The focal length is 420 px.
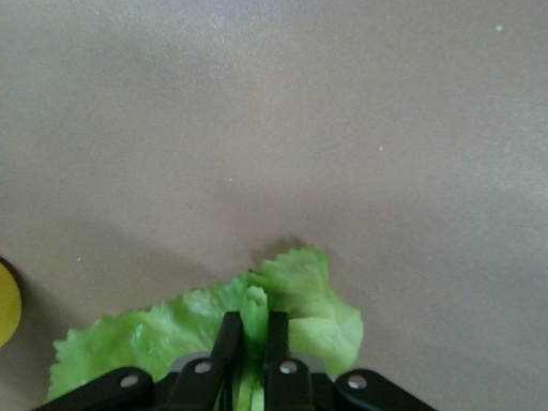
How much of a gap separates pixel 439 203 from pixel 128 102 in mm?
125

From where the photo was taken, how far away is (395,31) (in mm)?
145

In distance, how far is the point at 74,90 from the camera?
15.9 centimetres

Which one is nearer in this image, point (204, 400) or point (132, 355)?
point (204, 400)

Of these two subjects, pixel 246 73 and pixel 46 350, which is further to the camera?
pixel 46 350

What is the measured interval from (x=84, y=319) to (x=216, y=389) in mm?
92

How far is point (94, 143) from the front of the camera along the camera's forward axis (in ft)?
0.533

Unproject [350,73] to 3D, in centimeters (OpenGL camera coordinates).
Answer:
(2.8, 4.9, -14.9)

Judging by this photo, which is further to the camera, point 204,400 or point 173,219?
point 173,219

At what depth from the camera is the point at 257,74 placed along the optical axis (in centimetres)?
15.2

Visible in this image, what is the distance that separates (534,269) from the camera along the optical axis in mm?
159

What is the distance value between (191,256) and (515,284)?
12.9 cm

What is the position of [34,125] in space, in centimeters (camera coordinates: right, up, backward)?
(-9.4, 3.1, -16.3)

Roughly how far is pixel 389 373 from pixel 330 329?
0.039 meters

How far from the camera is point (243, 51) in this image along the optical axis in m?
0.151

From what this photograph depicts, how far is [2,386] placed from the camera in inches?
7.43

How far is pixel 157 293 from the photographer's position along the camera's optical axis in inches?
6.79

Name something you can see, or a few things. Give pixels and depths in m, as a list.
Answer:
- lettuce leaf [260, 330]: 0.148 m
